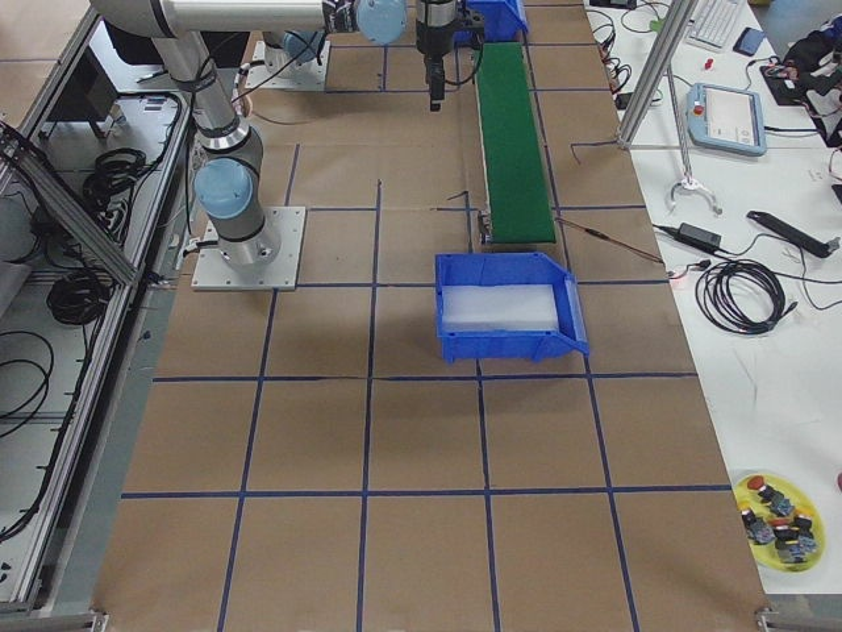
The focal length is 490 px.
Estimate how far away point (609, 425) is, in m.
1.00
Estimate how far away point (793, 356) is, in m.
1.16
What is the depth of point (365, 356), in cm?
108.6
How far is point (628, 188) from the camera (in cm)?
132.9
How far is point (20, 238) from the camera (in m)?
2.07
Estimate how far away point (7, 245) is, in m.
2.06
